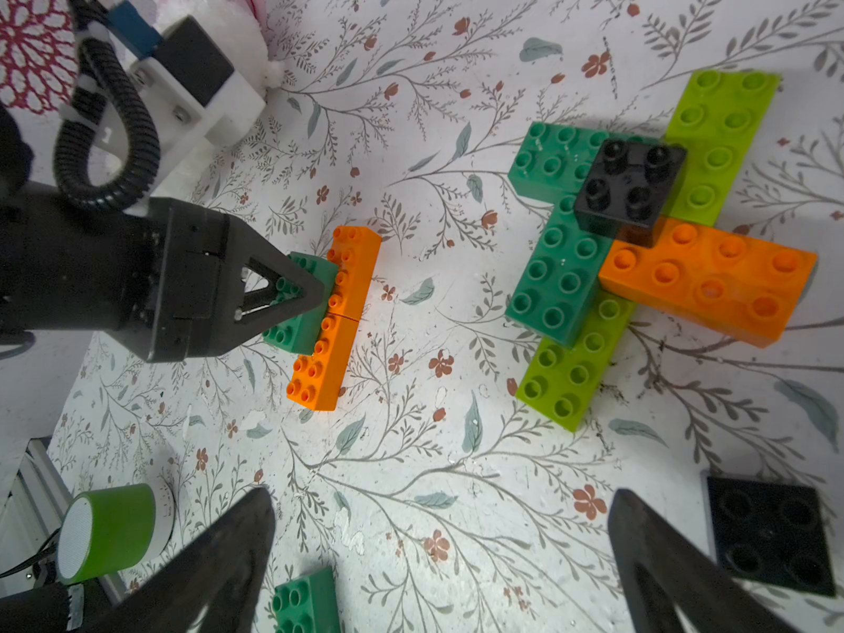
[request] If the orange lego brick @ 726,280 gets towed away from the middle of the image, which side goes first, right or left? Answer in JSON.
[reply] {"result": "right"}
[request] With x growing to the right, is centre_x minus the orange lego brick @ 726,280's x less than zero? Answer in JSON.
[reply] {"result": "yes"}
